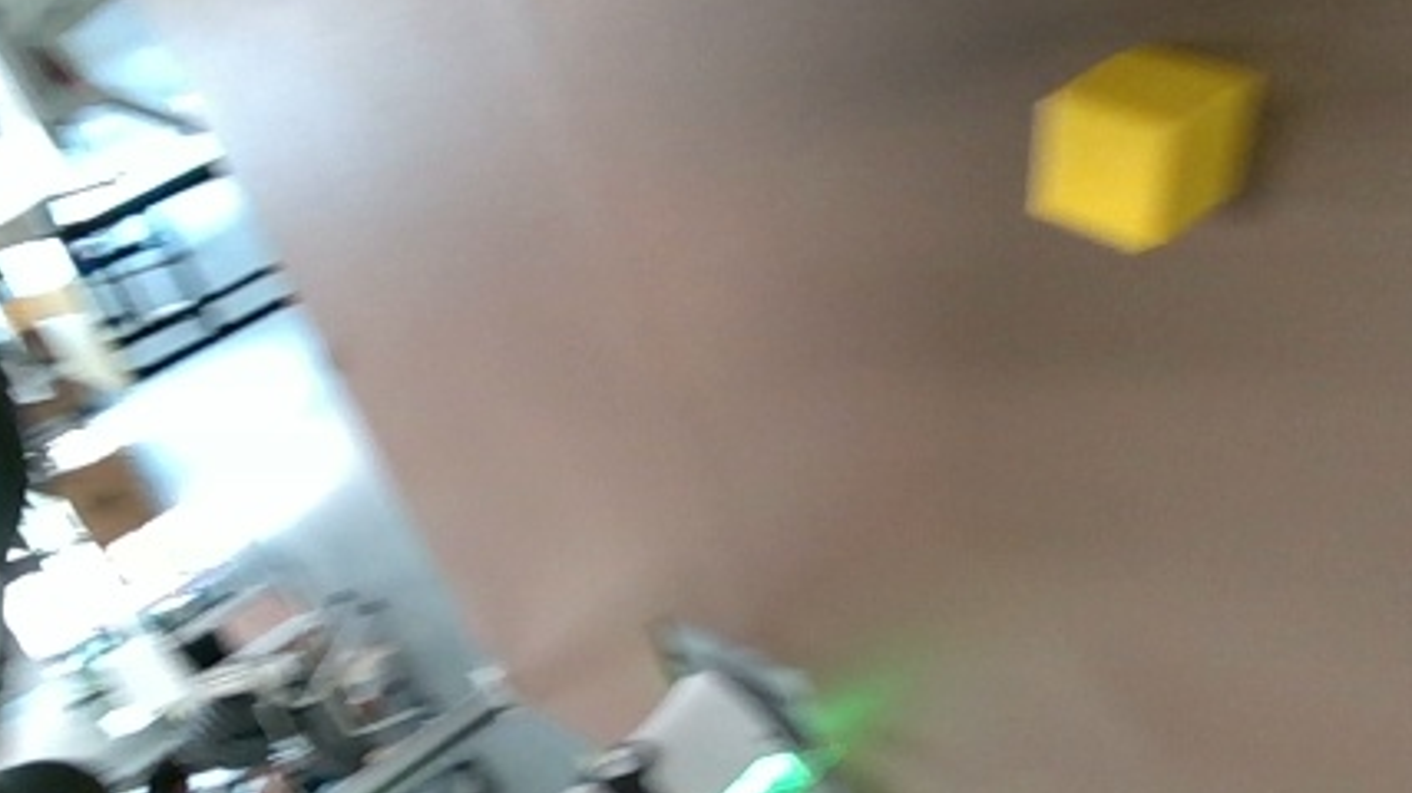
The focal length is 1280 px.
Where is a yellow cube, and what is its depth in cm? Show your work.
Pixel: (1149, 140)
Endpoints: (1036, 126), (1243, 168)
Apparent size = sqrt((1243 - 1036)^2 + (168 - 126)^2) = 211 px
Physical size: about 7.4 cm
Distance = focal length * physical size / apparent size = 1280 * 7.4 / 211 = 44.9 cm
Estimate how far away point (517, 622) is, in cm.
147.1
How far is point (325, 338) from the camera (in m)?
1.495
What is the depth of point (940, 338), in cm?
64.3
